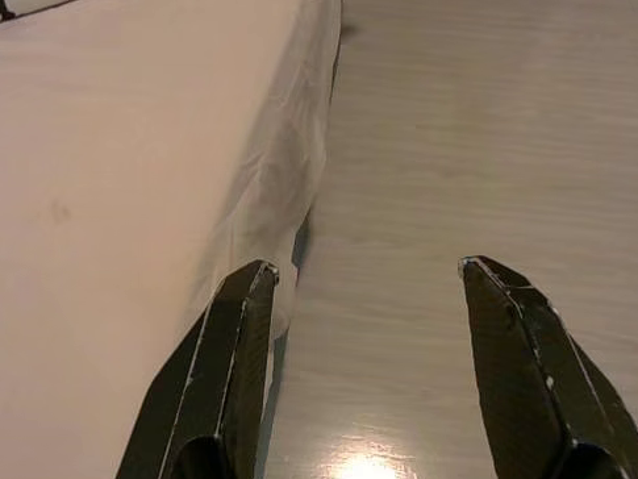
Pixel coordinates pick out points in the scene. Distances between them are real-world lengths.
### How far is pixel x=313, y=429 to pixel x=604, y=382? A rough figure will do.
They're about 30 inches apart.

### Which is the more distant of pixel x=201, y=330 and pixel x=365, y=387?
Pixel x=365, y=387, I'd say.

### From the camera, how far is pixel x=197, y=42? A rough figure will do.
That's 26 inches.

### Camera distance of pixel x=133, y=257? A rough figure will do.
I'd estimate 18 inches.

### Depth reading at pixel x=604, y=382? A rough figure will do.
Approximately 3 inches.

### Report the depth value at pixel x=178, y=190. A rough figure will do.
20 inches from the camera.

